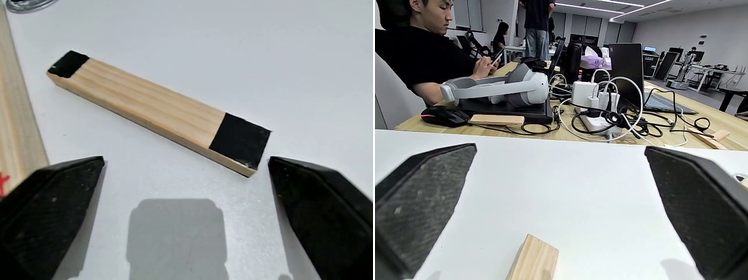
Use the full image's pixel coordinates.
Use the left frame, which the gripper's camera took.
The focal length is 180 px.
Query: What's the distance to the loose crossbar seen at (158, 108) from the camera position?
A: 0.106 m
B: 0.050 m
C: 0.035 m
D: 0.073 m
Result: A
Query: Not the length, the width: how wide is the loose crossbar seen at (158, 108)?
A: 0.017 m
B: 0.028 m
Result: B
